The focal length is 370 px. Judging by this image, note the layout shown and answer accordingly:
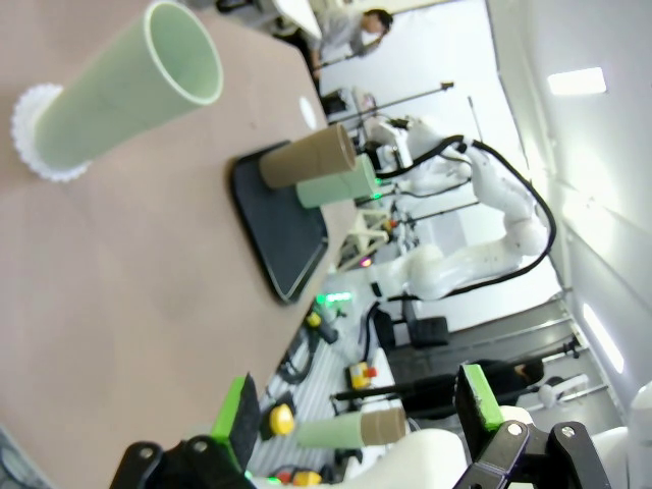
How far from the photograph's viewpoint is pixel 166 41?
0.242m

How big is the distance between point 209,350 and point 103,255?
175 millimetres

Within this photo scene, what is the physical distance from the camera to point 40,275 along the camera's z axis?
23.1 cm

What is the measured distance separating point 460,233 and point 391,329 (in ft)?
3.595

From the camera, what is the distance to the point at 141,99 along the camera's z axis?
20.7 cm

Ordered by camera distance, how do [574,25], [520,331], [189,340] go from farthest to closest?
[520,331] > [574,25] > [189,340]

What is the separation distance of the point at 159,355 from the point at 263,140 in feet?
1.582

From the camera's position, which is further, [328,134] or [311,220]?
[311,220]

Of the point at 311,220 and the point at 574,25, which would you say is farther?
the point at 574,25

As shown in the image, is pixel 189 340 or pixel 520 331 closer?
pixel 189 340

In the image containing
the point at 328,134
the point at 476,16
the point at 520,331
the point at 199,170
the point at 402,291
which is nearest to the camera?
the point at 199,170

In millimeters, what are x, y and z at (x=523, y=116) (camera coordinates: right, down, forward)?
(2029, -1378, 3294)

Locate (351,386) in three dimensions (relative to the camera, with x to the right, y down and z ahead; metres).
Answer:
(0.087, 0.470, 1.217)

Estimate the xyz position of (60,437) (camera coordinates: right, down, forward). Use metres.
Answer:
(-0.206, 0.145, 0.207)

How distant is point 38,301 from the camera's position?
22.5 centimetres

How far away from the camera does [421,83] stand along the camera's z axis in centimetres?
330.1

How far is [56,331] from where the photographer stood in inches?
9.27

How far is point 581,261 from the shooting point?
314.6cm

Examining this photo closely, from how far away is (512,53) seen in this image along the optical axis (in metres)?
2.991

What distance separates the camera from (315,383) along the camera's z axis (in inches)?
38.47

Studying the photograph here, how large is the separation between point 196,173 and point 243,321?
0.695 feet

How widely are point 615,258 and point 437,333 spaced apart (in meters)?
1.781

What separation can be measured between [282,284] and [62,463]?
1.498ft
